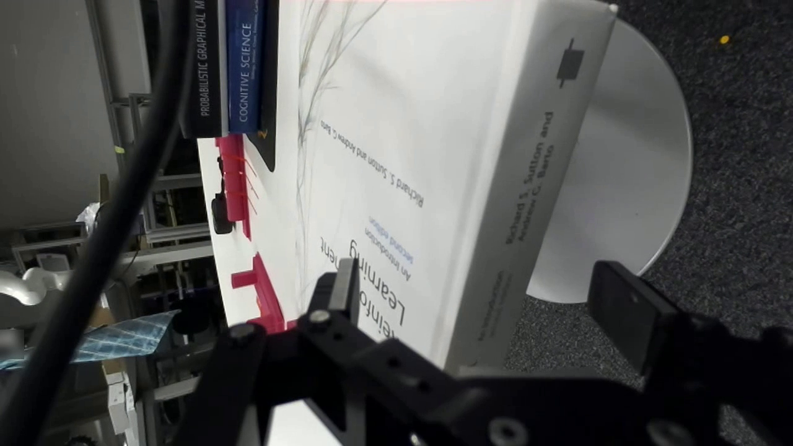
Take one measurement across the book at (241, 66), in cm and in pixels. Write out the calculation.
Real span ≈ 3.3 cm
Edge pixels: (228, 66), (259, 66)
Span in pixels = 259 - 228 = 31 px
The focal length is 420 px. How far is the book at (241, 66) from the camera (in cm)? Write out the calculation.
Distance = focal length × real span / span in pixels = 420 × 3.3 / 31 = 44.7 cm
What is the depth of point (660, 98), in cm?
80.8
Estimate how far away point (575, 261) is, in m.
1.008
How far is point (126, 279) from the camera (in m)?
2.401
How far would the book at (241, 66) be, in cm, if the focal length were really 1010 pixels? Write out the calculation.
Distance = focal length × real span / span in pixels = 1010 × 3.3 / 31 = 107.5 cm
